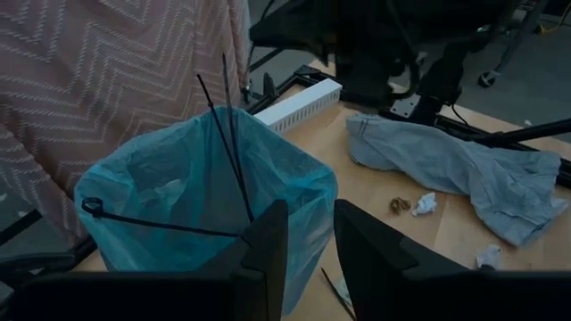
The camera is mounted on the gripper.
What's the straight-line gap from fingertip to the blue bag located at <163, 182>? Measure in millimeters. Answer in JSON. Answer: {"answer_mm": 272}
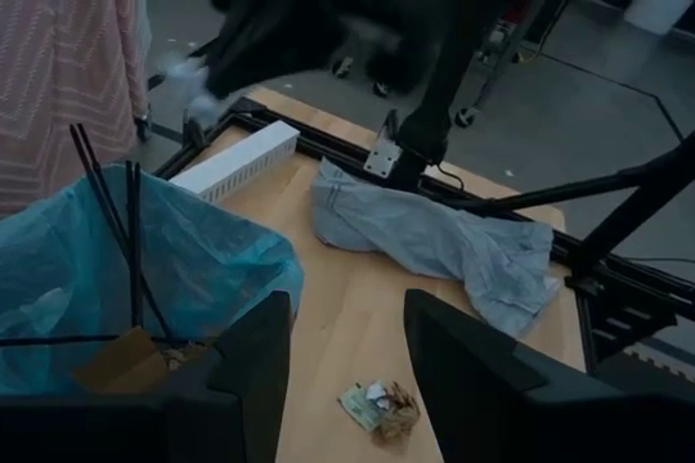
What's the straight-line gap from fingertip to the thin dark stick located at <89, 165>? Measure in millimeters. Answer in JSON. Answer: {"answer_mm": 309}
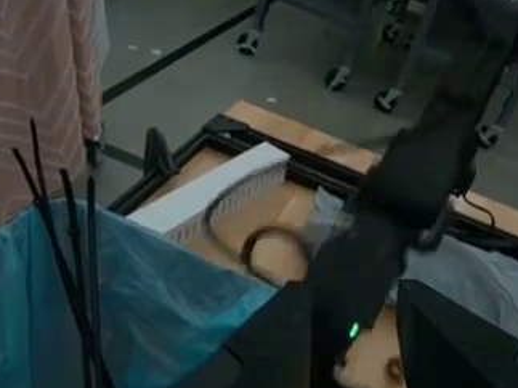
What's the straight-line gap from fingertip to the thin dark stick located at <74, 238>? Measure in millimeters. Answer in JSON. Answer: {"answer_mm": 295}
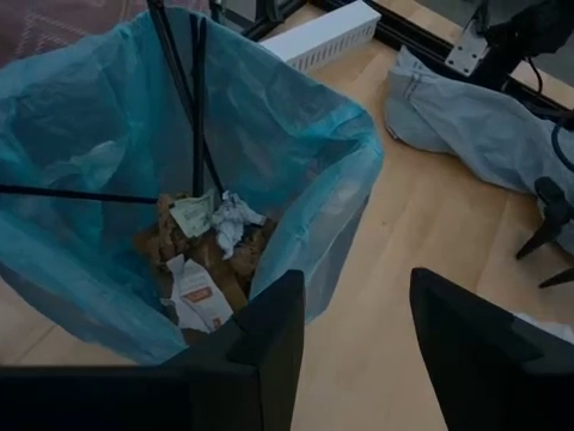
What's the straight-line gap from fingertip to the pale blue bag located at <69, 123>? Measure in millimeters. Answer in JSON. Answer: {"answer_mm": 233}
